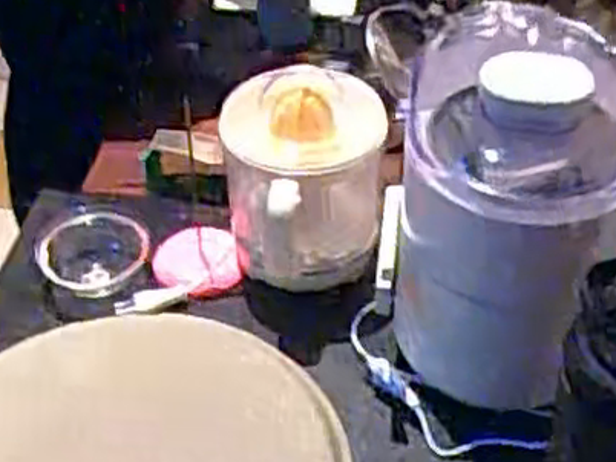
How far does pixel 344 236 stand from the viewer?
90.2cm

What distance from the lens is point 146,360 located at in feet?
2.94

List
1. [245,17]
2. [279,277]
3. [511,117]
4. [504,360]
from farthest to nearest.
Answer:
[245,17], [279,277], [504,360], [511,117]

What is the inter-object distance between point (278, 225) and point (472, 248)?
0.20m

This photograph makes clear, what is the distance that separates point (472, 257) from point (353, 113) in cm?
18.0

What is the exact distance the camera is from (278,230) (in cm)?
91.5

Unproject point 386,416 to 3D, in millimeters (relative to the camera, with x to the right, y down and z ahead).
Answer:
(64, 151, 861)

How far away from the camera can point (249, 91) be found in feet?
2.92

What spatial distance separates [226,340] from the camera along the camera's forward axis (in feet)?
2.93

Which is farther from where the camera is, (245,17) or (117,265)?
(245,17)

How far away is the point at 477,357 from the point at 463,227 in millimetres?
129

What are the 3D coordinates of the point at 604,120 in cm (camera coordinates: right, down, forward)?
(22.2, -8.3, 78.0)

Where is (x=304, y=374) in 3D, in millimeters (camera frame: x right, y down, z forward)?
(-3, 117, 867)

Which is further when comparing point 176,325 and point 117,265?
point 117,265

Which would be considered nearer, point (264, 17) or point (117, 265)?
point (117, 265)

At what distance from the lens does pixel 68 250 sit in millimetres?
1000

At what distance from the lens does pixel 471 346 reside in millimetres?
843

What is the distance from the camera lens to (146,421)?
34.62 inches

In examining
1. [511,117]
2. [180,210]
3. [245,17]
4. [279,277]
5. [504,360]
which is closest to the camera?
[511,117]

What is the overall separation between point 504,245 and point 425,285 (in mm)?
86

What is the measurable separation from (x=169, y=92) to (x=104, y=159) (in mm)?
483

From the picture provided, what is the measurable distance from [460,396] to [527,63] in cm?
29.1

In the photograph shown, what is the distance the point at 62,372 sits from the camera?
0.91 m
